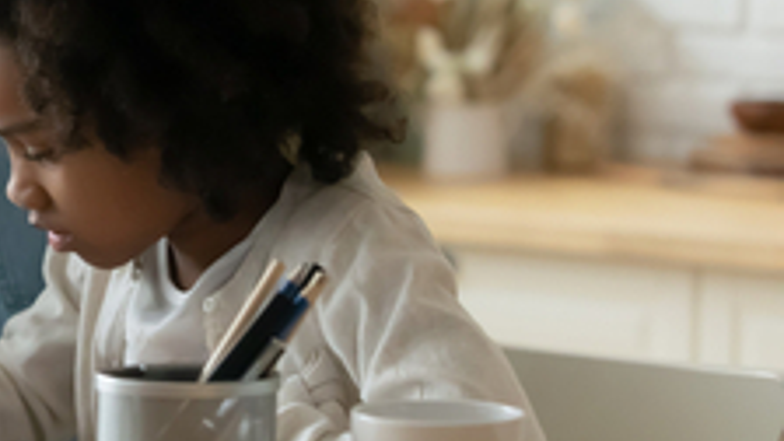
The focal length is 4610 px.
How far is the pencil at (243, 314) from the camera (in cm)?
198.4
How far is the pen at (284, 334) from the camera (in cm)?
198.0
